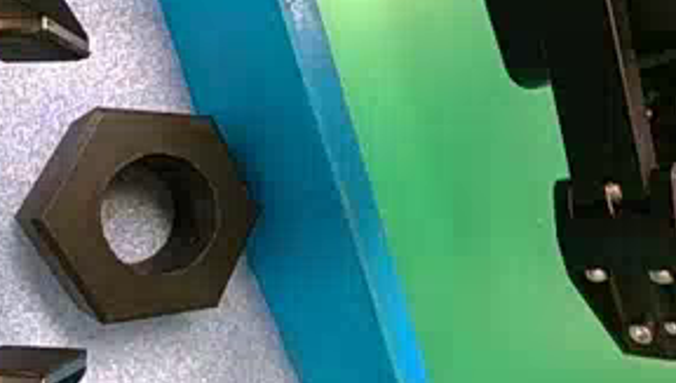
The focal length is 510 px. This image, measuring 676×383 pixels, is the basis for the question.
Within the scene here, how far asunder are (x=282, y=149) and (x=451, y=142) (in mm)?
235

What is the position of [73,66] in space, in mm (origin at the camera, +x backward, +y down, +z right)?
(-234, -59, -125)

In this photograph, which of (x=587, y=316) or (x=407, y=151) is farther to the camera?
(x=587, y=316)

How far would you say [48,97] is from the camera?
225 millimetres

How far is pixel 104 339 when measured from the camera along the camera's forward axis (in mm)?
232

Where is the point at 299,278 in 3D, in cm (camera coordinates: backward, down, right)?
(-25.8, 4.5, -2.0)

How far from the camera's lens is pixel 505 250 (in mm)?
475

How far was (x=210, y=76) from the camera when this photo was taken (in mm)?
252

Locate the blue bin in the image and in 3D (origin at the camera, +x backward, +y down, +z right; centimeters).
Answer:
(348, 210), at (-21.7, 0.8, 0.4)

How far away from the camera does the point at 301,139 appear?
22.0cm

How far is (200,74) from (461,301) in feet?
0.954

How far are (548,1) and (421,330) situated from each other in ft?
1.043

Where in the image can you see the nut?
[158, 135]

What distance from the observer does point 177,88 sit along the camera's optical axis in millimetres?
266

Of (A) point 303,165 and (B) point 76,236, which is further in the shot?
(A) point 303,165

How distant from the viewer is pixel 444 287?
0.420 meters

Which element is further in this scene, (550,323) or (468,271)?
(550,323)

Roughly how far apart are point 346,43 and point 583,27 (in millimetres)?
260

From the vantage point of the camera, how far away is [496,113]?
0.473 metres
